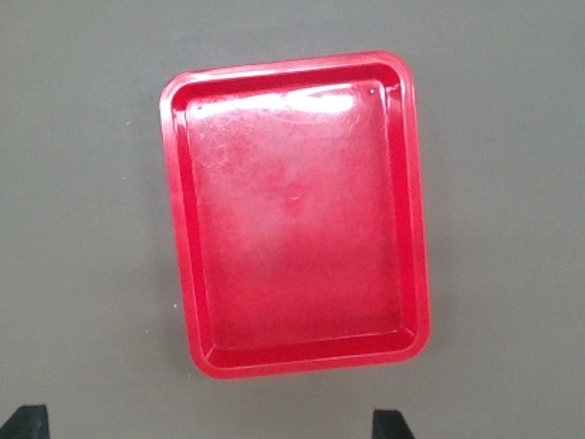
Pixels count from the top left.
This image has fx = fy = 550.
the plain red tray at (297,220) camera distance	24.1 in
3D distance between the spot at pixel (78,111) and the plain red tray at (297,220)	10.6 in
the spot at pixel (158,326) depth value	24.4 in
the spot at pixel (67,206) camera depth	23.5 in
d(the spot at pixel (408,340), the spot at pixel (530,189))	8.4 in
